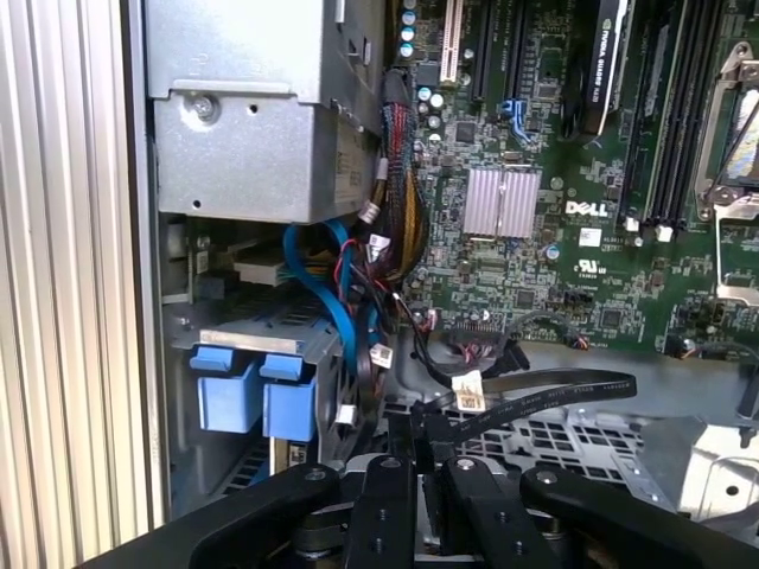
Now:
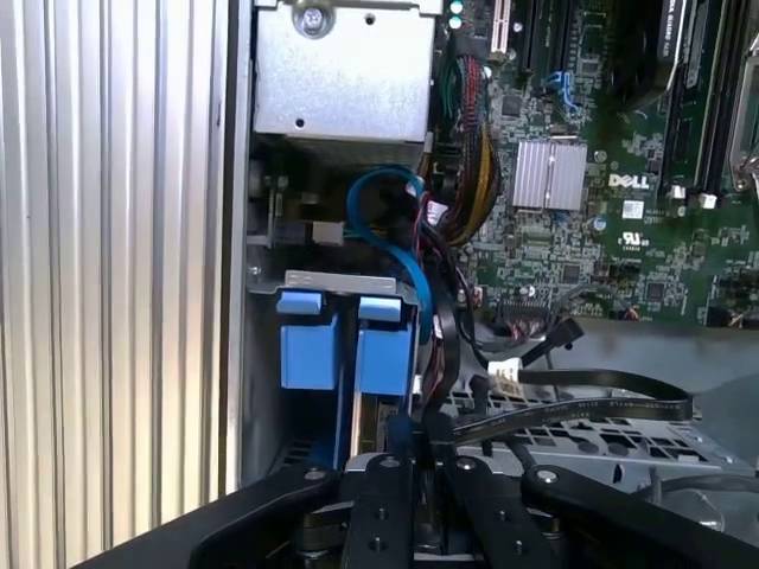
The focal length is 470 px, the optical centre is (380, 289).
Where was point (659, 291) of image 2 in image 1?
[616, 318]
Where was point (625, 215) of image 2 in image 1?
[582, 242]
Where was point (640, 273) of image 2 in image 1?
[596, 300]
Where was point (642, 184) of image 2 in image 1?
[600, 211]
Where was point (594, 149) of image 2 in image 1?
[551, 176]
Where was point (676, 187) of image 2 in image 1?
[630, 219]
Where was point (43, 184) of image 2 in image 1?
[39, 203]
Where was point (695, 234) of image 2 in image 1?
[655, 262]
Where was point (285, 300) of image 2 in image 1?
[198, 356]
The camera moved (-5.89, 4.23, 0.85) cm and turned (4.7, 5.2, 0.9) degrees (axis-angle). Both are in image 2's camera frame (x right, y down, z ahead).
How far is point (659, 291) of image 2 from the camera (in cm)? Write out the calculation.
Same point in image 1: (616, 318)
Lens distortion: small
With the camera's turn undone = (616, 318) rotated by (-4.7, -5.2, -0.9) degrees = (567, 352)
Parallax in x = 567 - 659 = -92 px
Pixels from centre = 567 - 380 = 187 px
Depth = (focal length * move right - pixels from centre * move ahead) / parallax = (470 * (-5.89) - 187 * 0.85) / (-92) = (-2768.3 - 158.95) / (-92) = -2927.25 / (-92) = 31.8 cm
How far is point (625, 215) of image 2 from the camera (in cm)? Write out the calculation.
Same point in image 1: (582, 242)
Lens distortion: small
With the camera's turn undone = (582, 242) rotated by (-4.7, -5.2, -0.9) degrees = (532, 279)
Parallax in x = 532 - 625 = -93 px
Pixels from centre = 532 - 380 = 152 px
Depth = (focal length * move right - pixels from centre * move ahead) / parallax = (470 * (-5.89) - 152 * 0.85) / (-93) = (-2768.3 - 129.2) / (-93) = -2897.5 / (-93) = 31.2 cm
